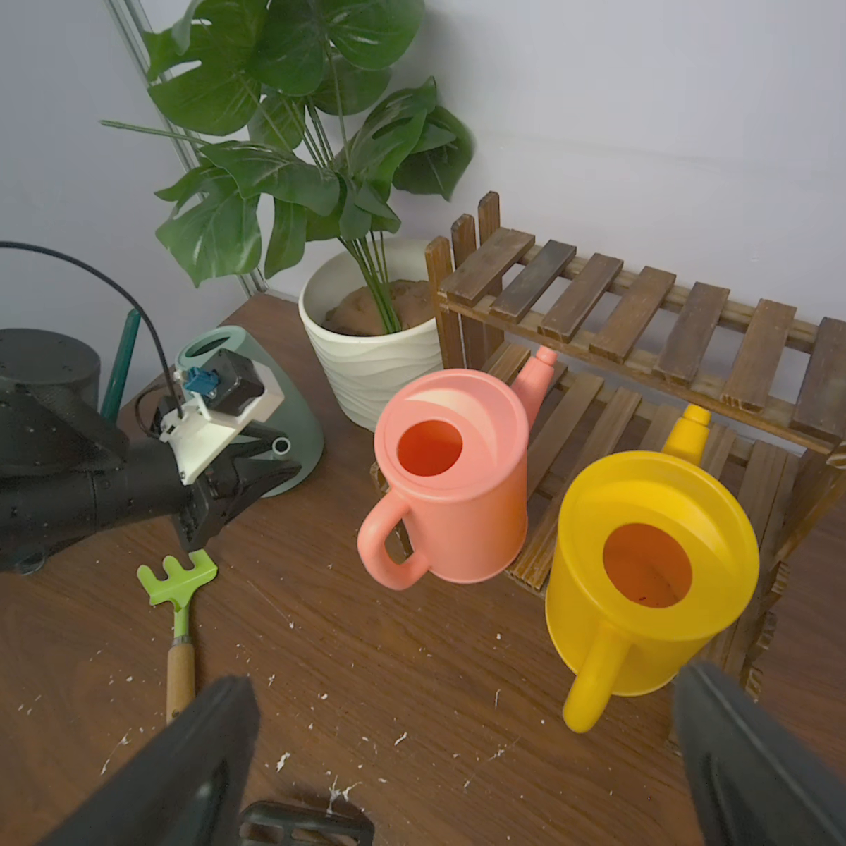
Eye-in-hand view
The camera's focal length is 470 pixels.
**Which fits the blank to make this false, farther from or closer to: 'the yellow can at (632,629) is ___ the camera than the pink spout at (533,383)'?**
farther from

**If the two objects were actually the same size, which would look bigger in the image, the pink spout at (533,383) or the yellow can at (632,629)?**
the yellow can

**If I slice the image with a vertical cut through the gripper, which piece, right or left, would contain the pink spout at (533,383)?**
right

**If a tag for the gripper must sit beside it facing the yellow can at (632,629), should it go on the gripper's left or right side?**
right

